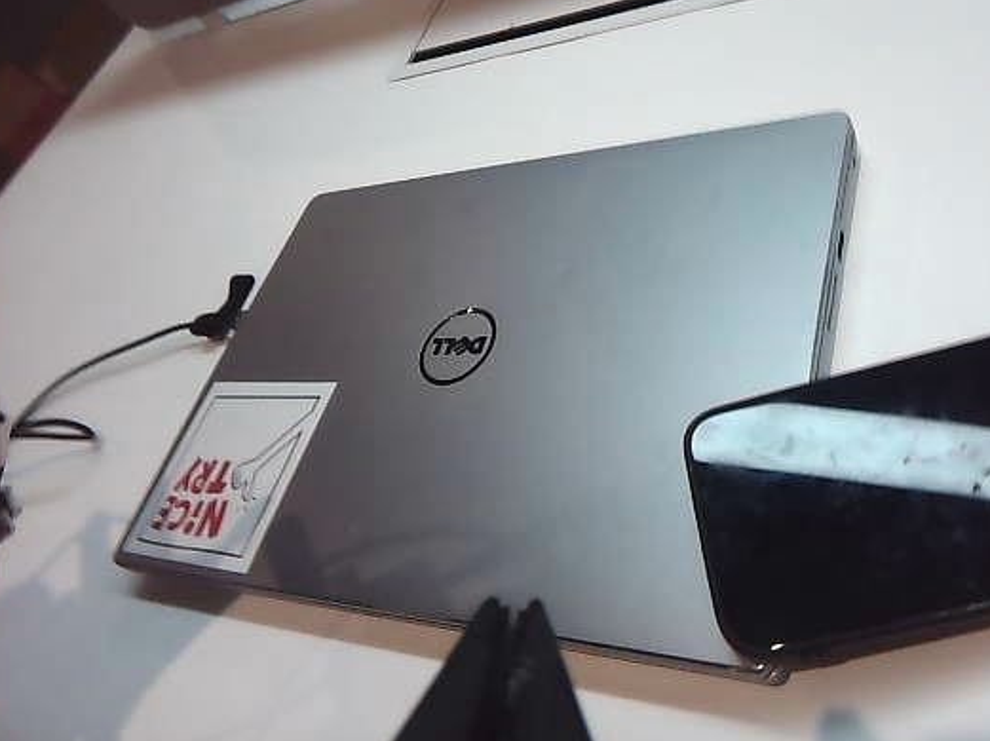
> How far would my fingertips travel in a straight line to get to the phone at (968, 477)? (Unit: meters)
0.191 m
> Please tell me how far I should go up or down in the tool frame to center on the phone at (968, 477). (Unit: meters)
0.091 m down
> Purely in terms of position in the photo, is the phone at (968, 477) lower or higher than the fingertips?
higher
